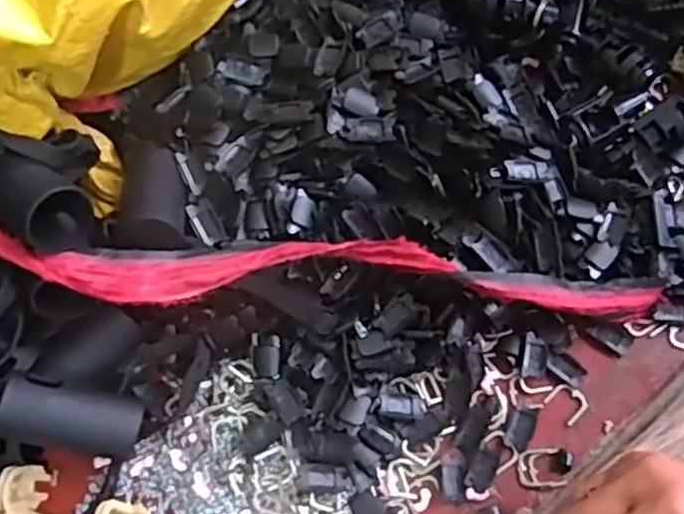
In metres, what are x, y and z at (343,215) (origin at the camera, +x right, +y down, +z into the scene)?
(0.002, -0.020, 0.367)

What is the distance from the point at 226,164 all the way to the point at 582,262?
0.625 feet

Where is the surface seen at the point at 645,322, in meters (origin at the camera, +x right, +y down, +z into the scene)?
(0.163, 0.035, 0.373)

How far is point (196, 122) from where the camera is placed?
1.288 feet

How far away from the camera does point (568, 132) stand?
0.39 meters

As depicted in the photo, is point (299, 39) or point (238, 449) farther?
point (299, 39)

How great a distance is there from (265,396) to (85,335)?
97 millimetres

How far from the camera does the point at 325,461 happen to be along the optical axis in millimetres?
357

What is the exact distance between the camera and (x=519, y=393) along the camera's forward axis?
36.9 centimetres

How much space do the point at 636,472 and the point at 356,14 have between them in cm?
26.7

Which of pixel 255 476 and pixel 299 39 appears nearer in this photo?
pixel 255 476

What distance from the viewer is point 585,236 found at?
1.213ft

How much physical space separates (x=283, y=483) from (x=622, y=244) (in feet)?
0.69

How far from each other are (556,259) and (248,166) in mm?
167

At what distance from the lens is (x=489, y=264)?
0.36 metres

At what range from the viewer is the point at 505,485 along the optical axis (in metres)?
0.35

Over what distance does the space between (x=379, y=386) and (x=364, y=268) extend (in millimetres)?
60

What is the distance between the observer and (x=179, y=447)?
0.37 m

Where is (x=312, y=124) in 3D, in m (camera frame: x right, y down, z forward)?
(-0.014, -0.068, 0.380)

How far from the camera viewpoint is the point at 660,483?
0.26 m
